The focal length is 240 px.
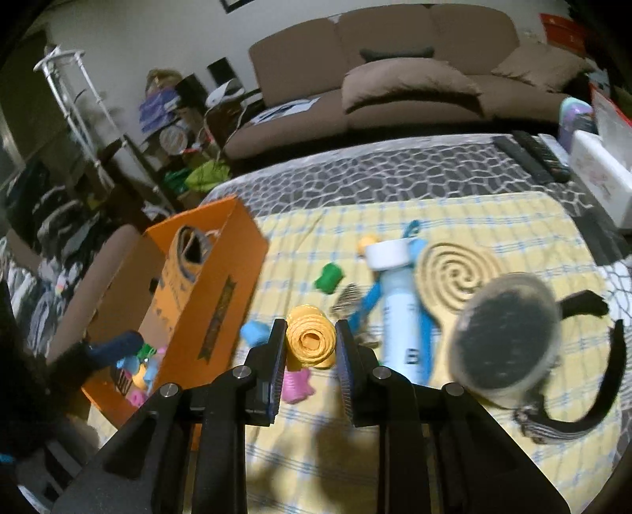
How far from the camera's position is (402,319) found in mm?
182

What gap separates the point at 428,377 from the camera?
160 mm

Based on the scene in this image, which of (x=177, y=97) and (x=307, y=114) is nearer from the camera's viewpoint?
(x=307, y=114)

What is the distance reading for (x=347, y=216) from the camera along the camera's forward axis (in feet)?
1.100

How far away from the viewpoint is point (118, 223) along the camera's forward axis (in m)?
0.787

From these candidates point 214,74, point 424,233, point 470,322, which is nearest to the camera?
point 470,322

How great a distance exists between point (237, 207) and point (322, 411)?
0.789ft

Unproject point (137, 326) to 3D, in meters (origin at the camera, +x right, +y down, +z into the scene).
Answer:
(-0.303, 0.112, 0.338)

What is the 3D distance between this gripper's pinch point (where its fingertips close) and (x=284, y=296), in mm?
152

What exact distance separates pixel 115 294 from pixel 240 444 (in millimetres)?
399

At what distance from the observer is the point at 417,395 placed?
0.068 metres

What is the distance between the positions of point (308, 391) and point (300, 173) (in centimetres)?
41.2

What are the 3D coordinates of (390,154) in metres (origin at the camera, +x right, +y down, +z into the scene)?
(0.153, -0.208, 0.417)

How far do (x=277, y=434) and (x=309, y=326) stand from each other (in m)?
0.142

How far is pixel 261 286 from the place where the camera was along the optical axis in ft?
0.990

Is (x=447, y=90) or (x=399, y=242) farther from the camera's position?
(x=447, y=90)

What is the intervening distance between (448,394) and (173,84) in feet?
6.903

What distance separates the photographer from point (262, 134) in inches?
36.88

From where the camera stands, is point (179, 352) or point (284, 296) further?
point (284, 296)

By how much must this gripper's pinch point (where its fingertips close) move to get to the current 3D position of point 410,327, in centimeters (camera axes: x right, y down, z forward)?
(7.9, 1.4, 4.7)

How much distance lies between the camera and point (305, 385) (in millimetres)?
197

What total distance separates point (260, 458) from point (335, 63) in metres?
1.583

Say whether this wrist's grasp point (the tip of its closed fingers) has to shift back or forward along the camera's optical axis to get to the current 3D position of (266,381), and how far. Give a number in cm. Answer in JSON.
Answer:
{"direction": "back", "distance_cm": 5.4}

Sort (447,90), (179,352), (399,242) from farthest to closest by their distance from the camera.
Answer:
1. (447,90)
2. (399,242)
3. (179,352)

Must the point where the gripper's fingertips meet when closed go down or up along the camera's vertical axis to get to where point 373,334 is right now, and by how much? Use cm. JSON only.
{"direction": "down", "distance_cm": 3.0}

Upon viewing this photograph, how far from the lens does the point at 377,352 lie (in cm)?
20.2

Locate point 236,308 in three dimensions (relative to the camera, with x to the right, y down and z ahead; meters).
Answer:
(-0.083, 0.052, 0.262)
